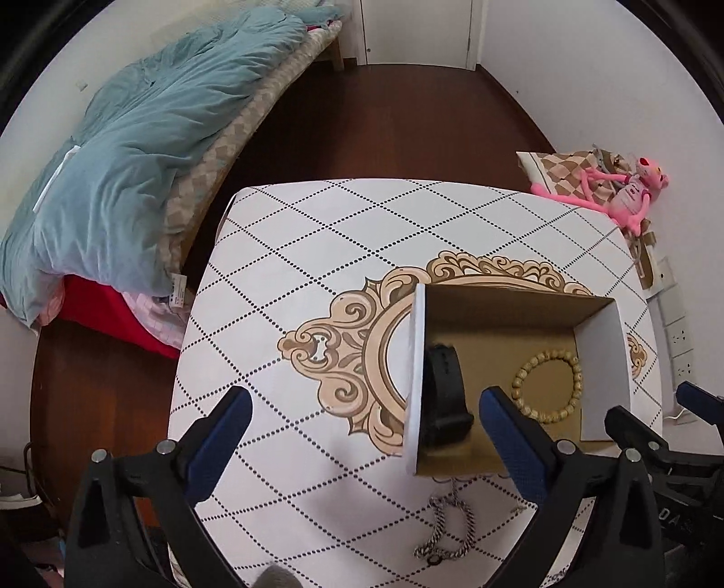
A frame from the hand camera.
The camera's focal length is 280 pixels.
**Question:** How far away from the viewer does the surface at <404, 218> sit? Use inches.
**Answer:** about 11.4 in

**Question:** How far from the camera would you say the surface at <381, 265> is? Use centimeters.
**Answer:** about 26.6 cm

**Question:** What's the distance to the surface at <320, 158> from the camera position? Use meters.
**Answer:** about 1.023 m

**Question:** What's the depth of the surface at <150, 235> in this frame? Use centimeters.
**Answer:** about 27.0 cm

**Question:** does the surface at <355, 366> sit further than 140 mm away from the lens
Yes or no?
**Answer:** yes

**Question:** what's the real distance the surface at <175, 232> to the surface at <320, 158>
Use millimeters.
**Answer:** about 837 mm

